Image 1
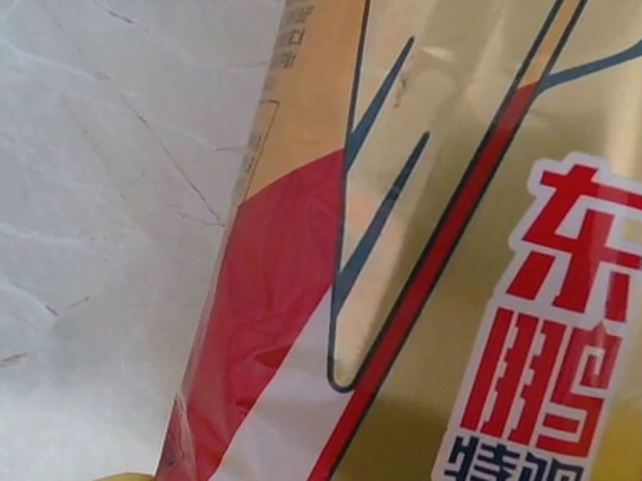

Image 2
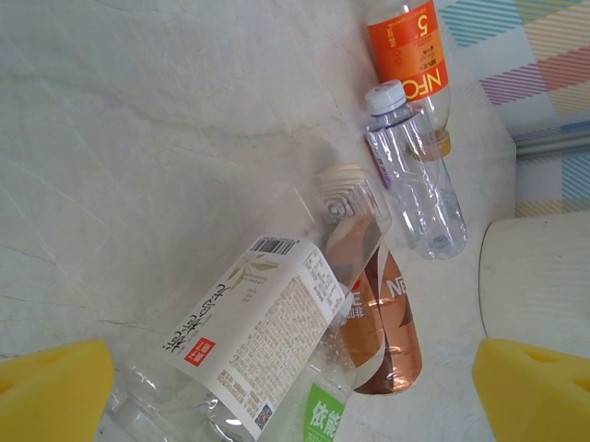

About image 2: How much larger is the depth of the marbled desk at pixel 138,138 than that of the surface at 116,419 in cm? 3.4
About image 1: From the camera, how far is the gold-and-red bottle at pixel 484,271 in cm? 6.8
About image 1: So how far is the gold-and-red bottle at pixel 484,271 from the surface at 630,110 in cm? 2.3
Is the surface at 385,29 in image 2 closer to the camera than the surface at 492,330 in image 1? no
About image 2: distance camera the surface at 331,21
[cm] 31.0
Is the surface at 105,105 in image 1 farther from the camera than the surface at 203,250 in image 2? no
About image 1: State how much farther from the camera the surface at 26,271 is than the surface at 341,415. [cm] 7.2
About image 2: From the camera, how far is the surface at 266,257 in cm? 17.4
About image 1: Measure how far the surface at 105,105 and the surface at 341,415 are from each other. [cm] 9.5
